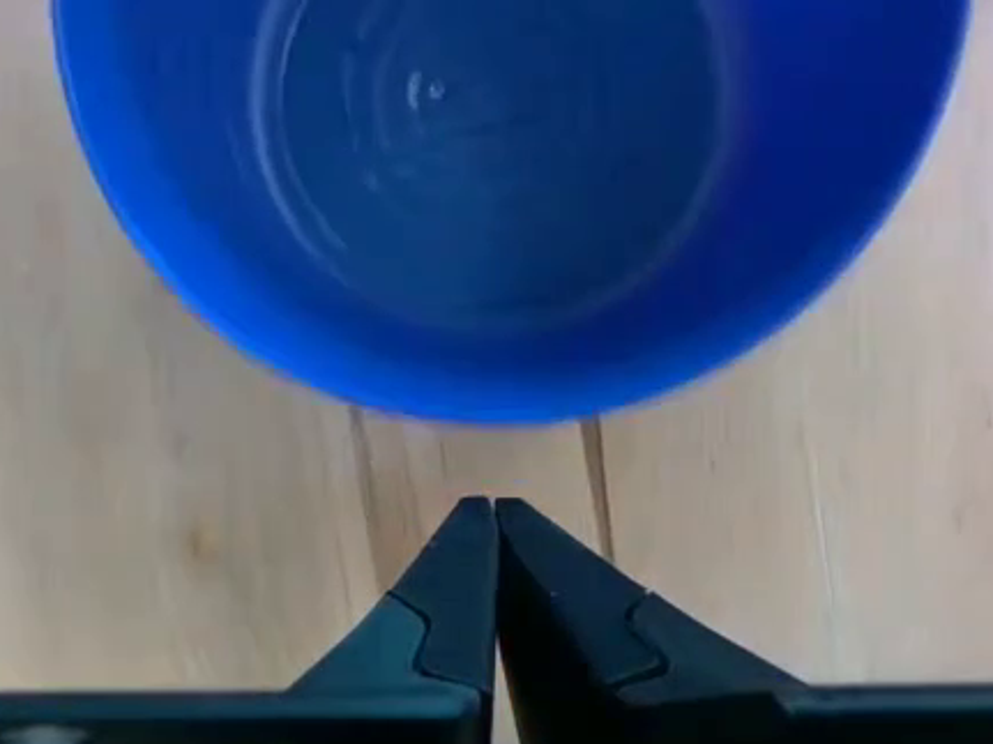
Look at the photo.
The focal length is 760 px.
Q: Going 0.09 m along the direction the fingers point: short of the blue bowl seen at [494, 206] still? Yes or no?
A: no
Q: Determine, in the wrist camera frame, whether the TCP must shift up or down to point straight at the blue bowl.
A: up
